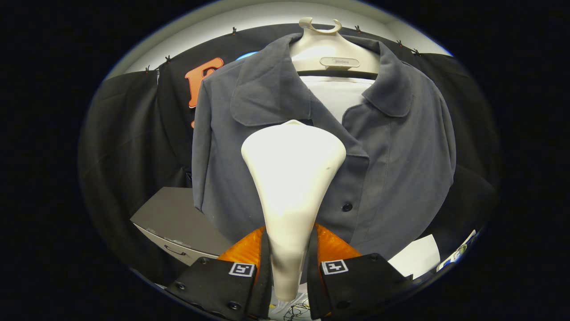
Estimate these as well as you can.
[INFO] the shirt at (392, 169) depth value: 15.6 cm
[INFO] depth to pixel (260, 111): 14.7 cm
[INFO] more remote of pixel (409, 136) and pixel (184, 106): Pixel (184, 106)
